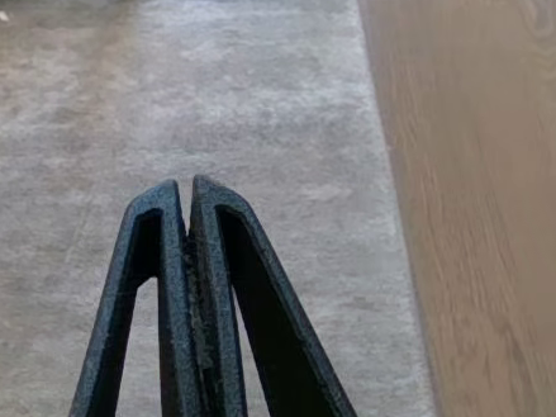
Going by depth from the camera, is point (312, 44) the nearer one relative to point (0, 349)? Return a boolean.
False
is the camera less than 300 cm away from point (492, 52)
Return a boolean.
True
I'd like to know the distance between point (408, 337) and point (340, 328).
8.6 cm.
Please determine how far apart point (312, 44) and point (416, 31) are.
18.1 cm.
